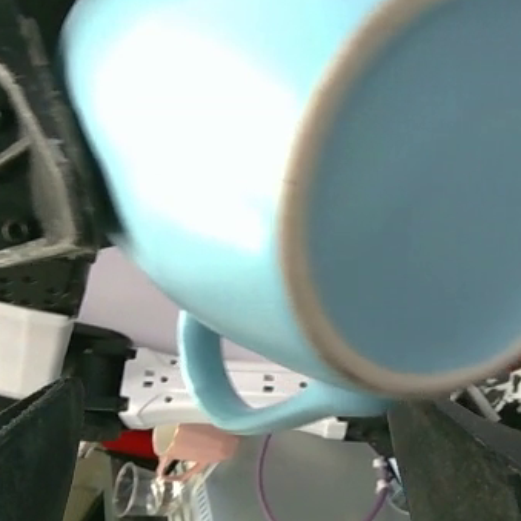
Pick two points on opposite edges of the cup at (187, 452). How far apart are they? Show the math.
True span ~ 11.8 cm
Opposite edges: (158, 454), (236, 449)
Span in pixels = sqrt((236 - 158)**2 + (454 - 449)**2) = 78 px
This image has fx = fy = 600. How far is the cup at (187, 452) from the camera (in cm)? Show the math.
Distance = focal length * true span / span in pixels = 600 * 11.8 / 78 = 90.8 cm
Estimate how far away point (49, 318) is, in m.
0.351
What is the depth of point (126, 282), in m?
0.785
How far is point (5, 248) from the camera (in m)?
0.157
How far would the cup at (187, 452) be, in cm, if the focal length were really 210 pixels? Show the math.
Distance = focal length * true span / span in pixels = 210 * 11.8 / 78 = 31.8 cm
